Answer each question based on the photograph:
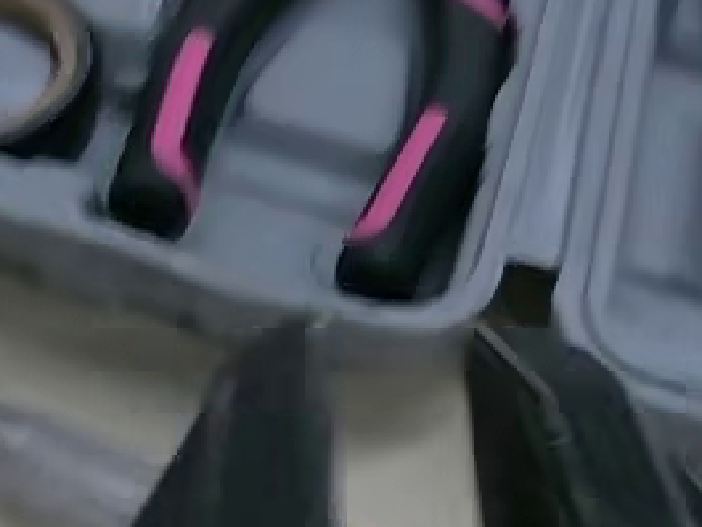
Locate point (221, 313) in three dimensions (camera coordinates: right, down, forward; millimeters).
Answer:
(-20, 8, 158)

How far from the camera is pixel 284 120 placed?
182mm

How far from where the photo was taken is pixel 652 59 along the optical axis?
0.657 feet

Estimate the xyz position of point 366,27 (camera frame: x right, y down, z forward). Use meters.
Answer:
(0.003, -0.043, 0.199)

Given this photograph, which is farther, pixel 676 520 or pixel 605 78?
pixel 605 78

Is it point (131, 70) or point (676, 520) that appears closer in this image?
point (676, 520)

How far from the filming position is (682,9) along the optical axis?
0.21 m

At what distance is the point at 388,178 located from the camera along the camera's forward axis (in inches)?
6.74

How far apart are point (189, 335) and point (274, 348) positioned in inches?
3.33

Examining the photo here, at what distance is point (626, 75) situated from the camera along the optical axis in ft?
0.64

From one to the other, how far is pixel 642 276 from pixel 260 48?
0.259 feet

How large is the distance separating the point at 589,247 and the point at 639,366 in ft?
0.07

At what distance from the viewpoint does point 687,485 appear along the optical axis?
0.227ft

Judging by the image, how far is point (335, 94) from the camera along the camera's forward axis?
0.616 feet

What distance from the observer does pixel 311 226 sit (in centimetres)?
17.5

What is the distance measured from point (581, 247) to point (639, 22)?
0.06 m

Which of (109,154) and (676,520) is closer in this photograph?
(676,520)

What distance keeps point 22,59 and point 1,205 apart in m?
0.04

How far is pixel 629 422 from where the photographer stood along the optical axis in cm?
7.3

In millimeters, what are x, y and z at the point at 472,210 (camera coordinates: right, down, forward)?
(20, -8, 173)
